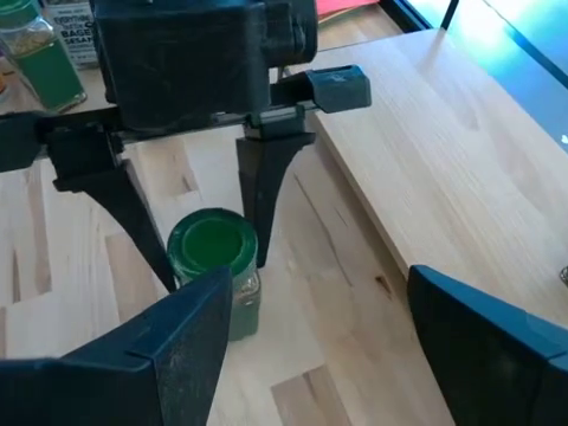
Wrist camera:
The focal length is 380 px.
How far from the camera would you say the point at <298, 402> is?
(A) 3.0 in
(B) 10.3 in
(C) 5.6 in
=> (B) 10.3 in
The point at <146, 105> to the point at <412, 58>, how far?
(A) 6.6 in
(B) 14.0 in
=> (B) 14.0 in
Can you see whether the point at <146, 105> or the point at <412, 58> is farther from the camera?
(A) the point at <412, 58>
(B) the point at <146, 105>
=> (A) the point at <412, 58>
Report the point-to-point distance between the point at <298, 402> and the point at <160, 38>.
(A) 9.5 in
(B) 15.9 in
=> (A) 9.5 in
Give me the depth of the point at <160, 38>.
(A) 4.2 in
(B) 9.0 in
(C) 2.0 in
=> (A) 4.2 in
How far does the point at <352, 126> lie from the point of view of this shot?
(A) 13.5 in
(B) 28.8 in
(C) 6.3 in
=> (A) 13.5 in
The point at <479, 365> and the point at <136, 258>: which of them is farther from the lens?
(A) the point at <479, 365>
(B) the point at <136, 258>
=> (B) the point at <136, 258>
